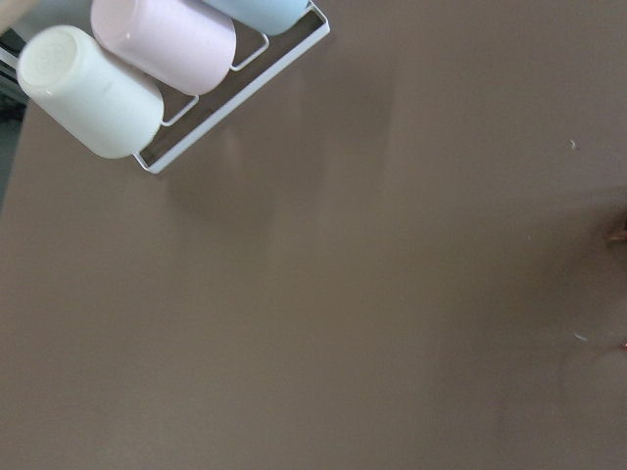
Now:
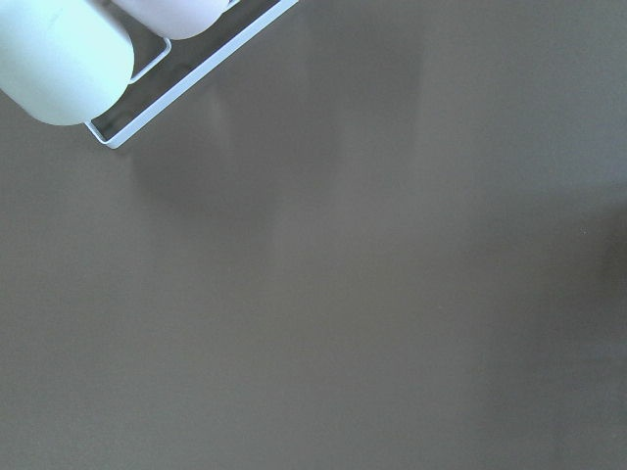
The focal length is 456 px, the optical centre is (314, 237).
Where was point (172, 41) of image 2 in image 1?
[198, 95]
